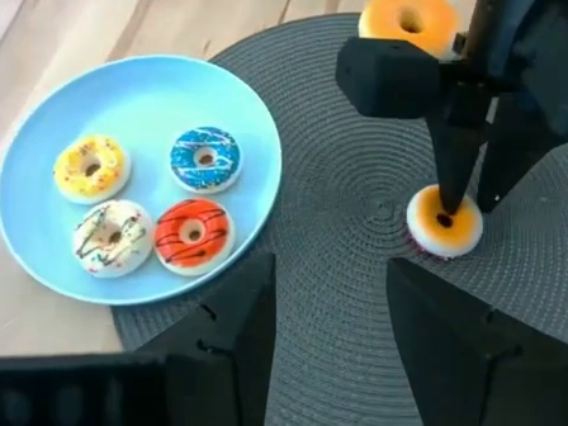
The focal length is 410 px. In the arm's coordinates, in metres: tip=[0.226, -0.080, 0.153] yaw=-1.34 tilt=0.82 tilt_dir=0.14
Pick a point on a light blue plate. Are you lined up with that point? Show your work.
Light blue plate: at (43, 242)
Going straight down, the gripper lands at: (294, 349)
Gap right in the image ≈ -0.158 m
Gap up in the image ≈ 0.061 m
Image right, in the arm's axes = (cos(yaw), sin(yaw)) = (cos(-1.34), sin(-1.34)) = (0.229, -0.973)
Image up, in the arm's axes = (-sin(yaw), cos(yaw)) = (0.973, 0.229)
Move = gap right × image right + gap up × image up = -0.158 × (0.229, -0.973) + 0.061 × (0.973, 0.229) = (0.023, 0.168) m
Goal = tip + move = (0.226, -0.080) + (0.023, 0.168) = (0.249, 0.088) m
Length of the move = √(0.023² + 0.168²) = 0.170 m
Lined up (within 0.02 m)? 0.170 ≥ 0.02, so no
